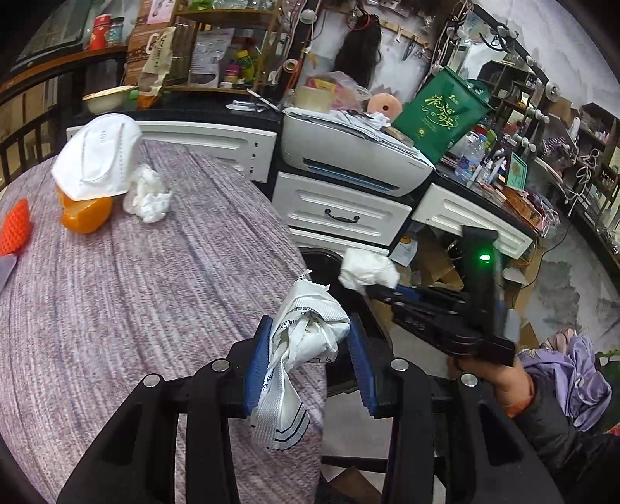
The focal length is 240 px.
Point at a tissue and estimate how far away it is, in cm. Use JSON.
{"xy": [368, 270], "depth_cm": 26.6}
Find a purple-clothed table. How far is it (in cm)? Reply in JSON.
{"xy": [116, 291], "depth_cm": 16.1}
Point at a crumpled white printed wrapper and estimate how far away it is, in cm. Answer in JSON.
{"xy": [306, 341], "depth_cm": 10.1}
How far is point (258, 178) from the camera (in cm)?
61.8
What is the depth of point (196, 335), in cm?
16.5
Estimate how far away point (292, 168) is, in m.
0.61
